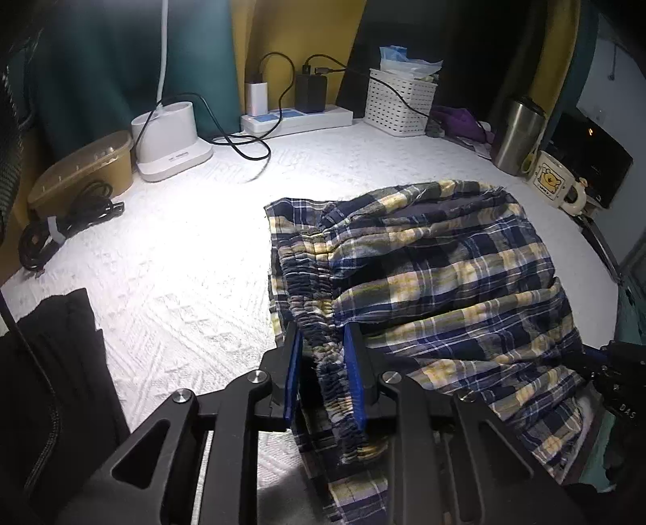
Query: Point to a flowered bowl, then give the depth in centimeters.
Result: This photo doesn't show any flowered bowl.
Query: Compute the depth of the checked pants at (444, 274) in camera coordinates. In centimeters, please.
Result: 13.7 centimeters.
Query: The white desk at (174, 251) — depth, in centimeters?
Result: 17.8 centimeters.
